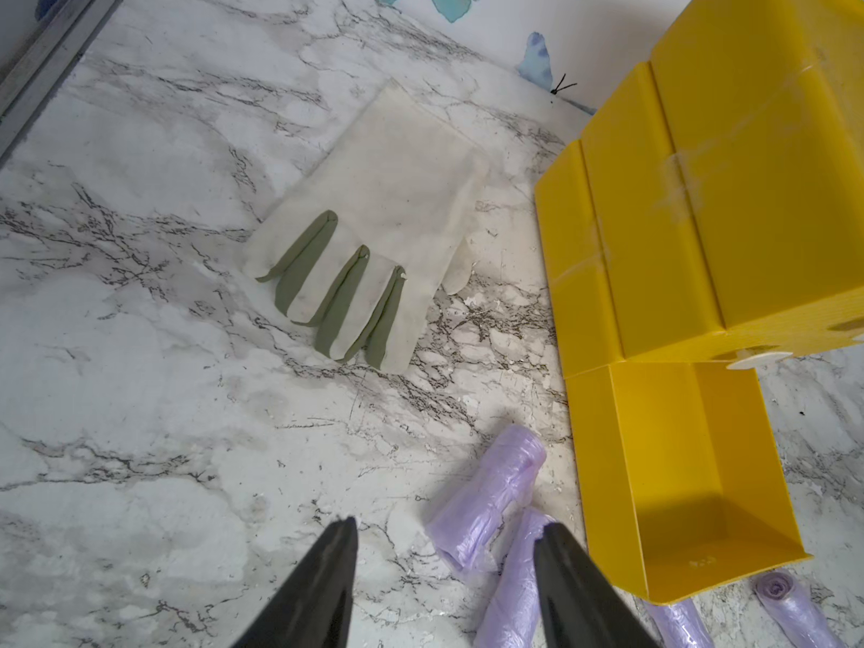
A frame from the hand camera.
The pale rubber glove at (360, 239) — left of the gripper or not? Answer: Yep
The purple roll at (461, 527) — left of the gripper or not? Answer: Nope
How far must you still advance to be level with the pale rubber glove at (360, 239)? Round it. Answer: That'd be 24 cm.
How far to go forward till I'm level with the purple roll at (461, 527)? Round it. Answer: Approximately 10 cm.
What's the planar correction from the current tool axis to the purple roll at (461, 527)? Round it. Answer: It's 1 cm right and 13 cm down in the gripper's frame.
